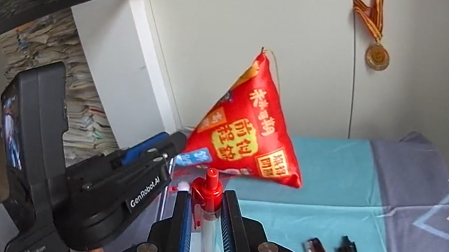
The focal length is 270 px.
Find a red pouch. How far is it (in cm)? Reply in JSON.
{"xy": [242, 137], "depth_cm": 37.2}
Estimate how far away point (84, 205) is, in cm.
12.5
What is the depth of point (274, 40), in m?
0.60
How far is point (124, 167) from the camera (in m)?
0.17
